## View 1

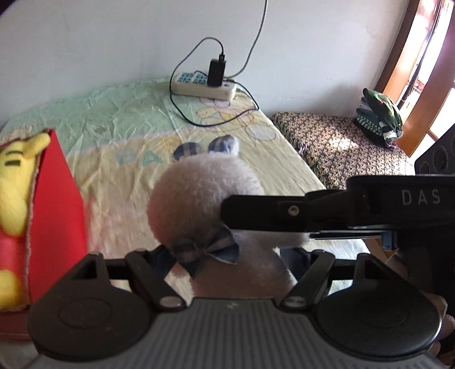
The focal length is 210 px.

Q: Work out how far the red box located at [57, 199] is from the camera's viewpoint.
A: 0.155 m
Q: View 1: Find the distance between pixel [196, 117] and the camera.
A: 0.440 m
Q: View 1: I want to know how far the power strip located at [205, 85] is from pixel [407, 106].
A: 1.416 m
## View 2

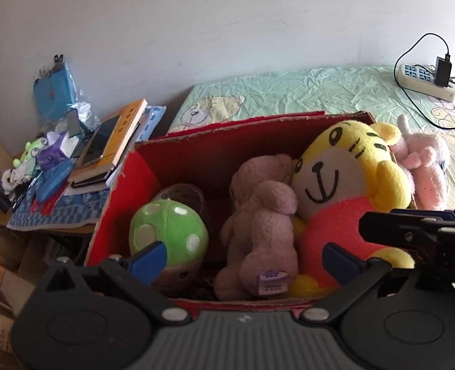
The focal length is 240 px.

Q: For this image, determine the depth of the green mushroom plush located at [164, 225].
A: 0.198 m
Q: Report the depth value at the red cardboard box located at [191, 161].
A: 0.312 m
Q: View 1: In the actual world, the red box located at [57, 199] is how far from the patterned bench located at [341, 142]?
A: 0.887 m
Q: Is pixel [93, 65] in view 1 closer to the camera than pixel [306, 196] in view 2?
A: Nope
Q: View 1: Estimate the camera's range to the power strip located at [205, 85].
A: 0.488 m
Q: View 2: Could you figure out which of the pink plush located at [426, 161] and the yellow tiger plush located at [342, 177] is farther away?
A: The pink plush
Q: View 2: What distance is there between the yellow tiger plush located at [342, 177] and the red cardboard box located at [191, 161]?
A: 0.194 m
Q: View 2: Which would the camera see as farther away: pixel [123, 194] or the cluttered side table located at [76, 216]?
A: The cluttered side table located at [76, 216]
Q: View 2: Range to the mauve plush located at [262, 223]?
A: 0.191 m
